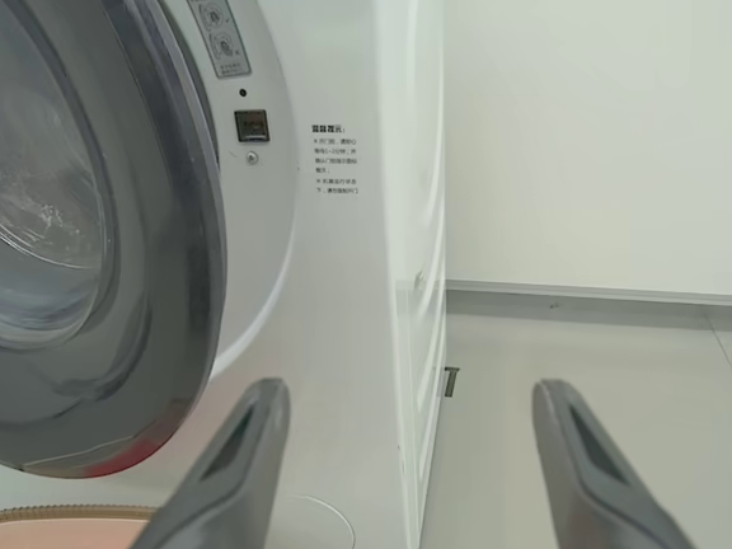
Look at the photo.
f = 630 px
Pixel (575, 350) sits 0.98 meters from the camera.
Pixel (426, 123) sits 0.57 meters from the camera.
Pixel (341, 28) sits 0.37 meters from the camera.
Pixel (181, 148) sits 0.29 meters from the camera.
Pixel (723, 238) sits 0.93 meters from the camera.
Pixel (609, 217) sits 0.96 meters from the camera.
